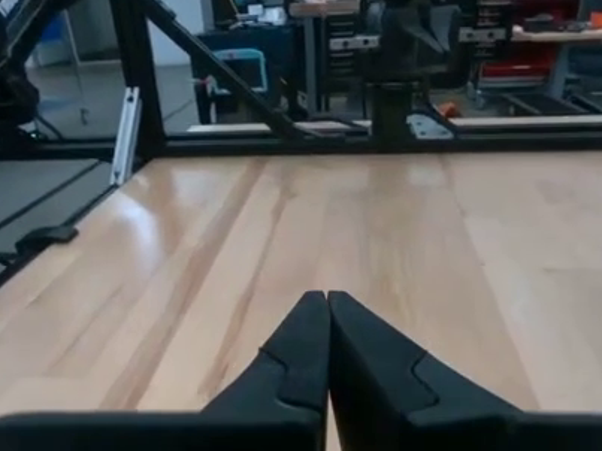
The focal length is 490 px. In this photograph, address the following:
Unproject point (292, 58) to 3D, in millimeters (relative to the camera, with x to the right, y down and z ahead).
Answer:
(-50, -891, 2579)

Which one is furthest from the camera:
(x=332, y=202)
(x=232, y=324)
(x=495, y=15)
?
(x=332, y=202)

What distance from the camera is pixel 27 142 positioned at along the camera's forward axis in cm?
74.7

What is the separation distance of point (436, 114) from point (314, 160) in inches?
7.48

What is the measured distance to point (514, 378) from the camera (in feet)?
0.970

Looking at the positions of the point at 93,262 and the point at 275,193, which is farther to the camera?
the point at 275,193

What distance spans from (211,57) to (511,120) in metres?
0.501

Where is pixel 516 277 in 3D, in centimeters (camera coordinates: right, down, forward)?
(17.4, 4.2, 39.5)

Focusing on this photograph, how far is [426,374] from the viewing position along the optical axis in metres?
0.068

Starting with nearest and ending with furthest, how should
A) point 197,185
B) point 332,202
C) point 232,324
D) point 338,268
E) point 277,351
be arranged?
point 277,351, point 232,324, point 338,268, point 332,202, point 197,185

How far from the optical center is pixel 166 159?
0.726 metres

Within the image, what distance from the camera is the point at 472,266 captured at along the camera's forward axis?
41.2cm

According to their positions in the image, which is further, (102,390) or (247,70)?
(247,70)

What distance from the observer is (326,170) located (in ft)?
2.101

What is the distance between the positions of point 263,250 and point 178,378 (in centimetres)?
17.2

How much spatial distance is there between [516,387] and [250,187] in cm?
39.6

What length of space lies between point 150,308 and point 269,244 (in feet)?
0.436

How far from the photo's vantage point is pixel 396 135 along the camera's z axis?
2.224 ft

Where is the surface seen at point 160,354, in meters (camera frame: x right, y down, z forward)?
(-0.097, 0.089, 0.329)

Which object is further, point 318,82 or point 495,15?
point 318,82

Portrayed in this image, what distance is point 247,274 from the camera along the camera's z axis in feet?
1.371

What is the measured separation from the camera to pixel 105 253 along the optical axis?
46.4 centimetres

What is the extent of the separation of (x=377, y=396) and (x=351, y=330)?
0.018 metres
